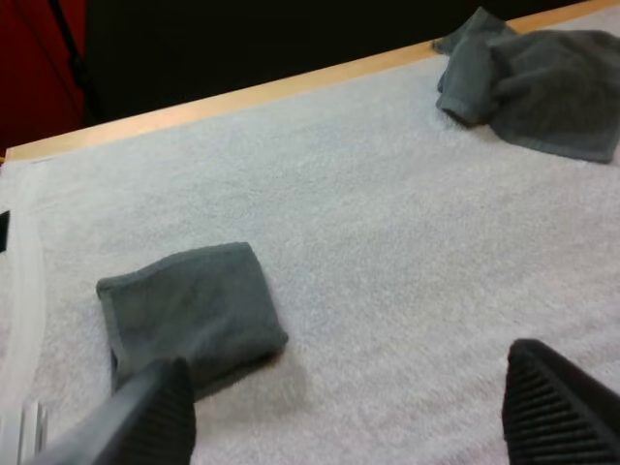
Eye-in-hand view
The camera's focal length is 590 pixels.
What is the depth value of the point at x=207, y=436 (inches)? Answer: 17.7 in.
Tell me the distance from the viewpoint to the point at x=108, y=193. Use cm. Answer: 69.4 cm.
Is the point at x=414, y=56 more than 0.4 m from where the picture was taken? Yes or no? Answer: Yes.
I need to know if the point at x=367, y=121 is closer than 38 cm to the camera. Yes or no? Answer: No.
